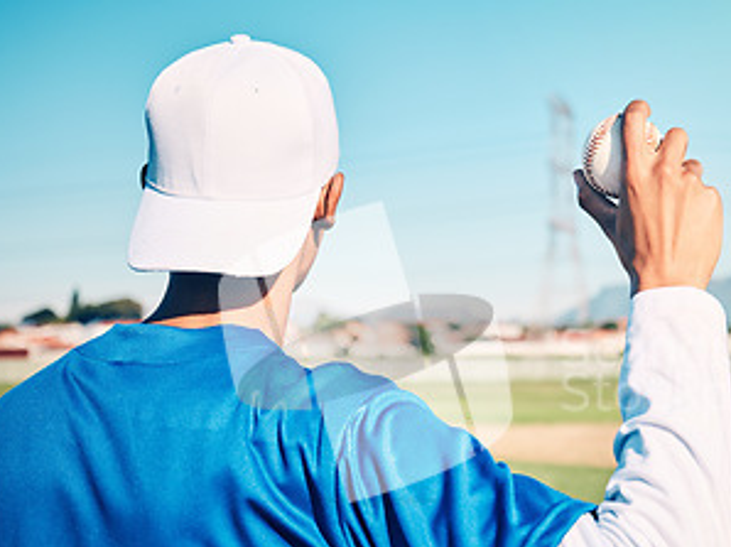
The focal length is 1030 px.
sensor-to-baseball distance (millimeters) ... 971
the cap brim depth (from camera) (millimeters) ... 894
the white baseball cap depth (millimeters) ... 888
the spot at pixel (79, 521) camera range (millimeters) ... 852
